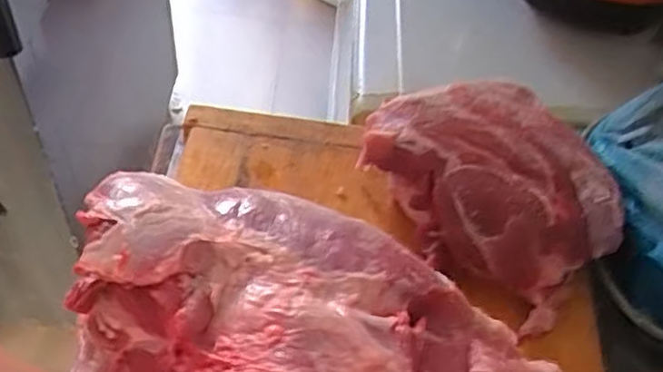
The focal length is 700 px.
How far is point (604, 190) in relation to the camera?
21.77 inches

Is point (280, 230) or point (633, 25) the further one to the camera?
point (633, 25)

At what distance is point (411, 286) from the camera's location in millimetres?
464

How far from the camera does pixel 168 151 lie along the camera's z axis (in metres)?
0.697

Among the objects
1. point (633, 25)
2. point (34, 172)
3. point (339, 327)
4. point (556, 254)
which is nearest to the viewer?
point (339, 327)

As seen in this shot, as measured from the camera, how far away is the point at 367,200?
24.21 inches

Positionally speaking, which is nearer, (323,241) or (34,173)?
(323,241)

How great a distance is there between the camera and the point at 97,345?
45.6 cm

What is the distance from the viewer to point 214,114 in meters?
0.673

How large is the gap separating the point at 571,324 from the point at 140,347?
320 mm

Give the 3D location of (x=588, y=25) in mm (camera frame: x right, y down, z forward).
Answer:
(309, -193, 843)

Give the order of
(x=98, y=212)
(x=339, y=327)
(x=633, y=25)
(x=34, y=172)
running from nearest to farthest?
(x=339, y=327)
(x=98, y=212)
(x=633, y=25)
(x=34, y=172)

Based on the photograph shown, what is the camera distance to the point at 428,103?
0.587 m

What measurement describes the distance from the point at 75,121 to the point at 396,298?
158.2 centimetres

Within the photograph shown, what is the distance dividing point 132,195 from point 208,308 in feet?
0.344

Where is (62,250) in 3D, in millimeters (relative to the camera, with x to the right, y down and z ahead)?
(-459, 111, 1192)

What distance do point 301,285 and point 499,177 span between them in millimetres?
188

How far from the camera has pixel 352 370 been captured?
40.4 cm

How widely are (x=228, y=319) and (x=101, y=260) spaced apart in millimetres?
90

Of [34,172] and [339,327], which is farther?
[34,172]

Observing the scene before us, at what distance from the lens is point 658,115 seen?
621 mm

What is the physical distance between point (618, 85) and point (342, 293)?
0.566 metres

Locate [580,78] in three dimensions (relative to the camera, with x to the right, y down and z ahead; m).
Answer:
(0.312, -0.135, 0.875)
